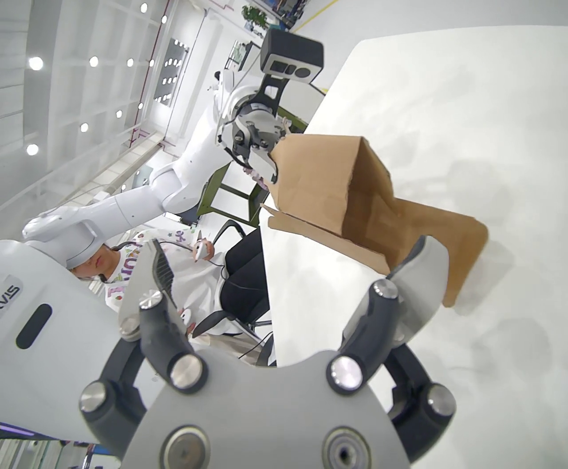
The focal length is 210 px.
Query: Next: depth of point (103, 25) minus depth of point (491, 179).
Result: Point (103, 25) is farther by 3.563 m.
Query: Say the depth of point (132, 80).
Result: 5.413 m from the camera.
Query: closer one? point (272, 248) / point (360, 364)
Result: The closer one is point (360, 364).
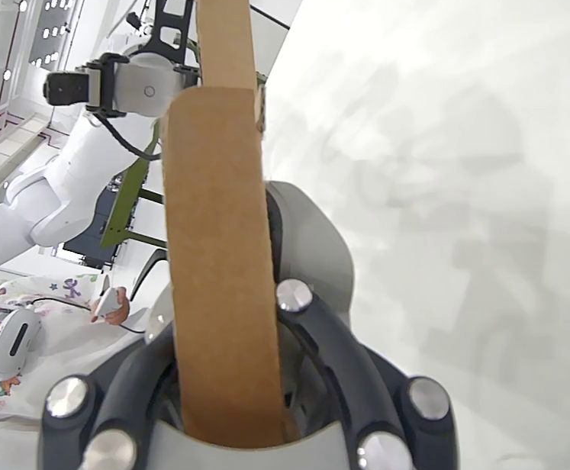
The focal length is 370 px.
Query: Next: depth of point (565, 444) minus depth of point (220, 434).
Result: Point (565, 444) is farther by 0.085 m.
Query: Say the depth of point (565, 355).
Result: 0.174 m from the camera.
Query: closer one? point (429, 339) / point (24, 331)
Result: The closer one is point (429, 339).
